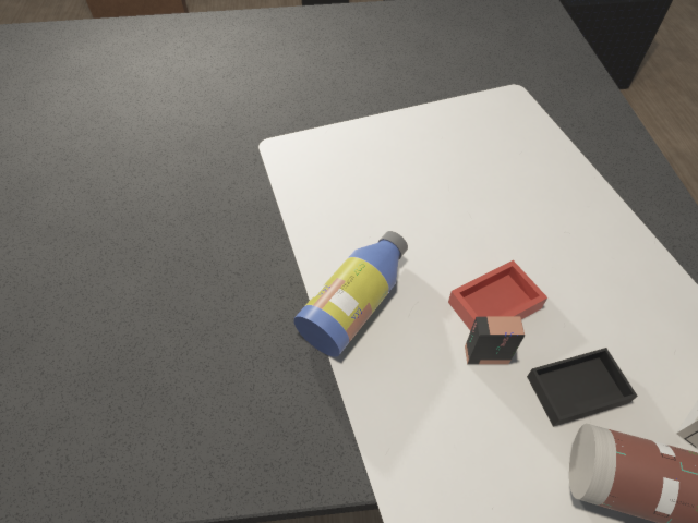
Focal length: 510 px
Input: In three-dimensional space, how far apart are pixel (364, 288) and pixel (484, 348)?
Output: approximately 4.8 in
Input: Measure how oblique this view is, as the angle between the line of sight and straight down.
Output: approximately 36 deg
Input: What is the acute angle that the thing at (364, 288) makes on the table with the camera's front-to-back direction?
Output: approximately 36 deg
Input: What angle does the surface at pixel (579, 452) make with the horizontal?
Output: approximately 90 deg
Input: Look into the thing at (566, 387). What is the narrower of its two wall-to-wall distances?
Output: approximately 1.7 in
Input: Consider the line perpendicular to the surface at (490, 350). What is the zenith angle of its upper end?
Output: approximately 90 deg
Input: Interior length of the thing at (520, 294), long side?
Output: approximately 2.7 in
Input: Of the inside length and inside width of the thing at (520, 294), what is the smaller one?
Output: approximately 1.7 in
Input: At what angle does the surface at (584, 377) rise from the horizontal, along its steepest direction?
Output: approximately 0 deg
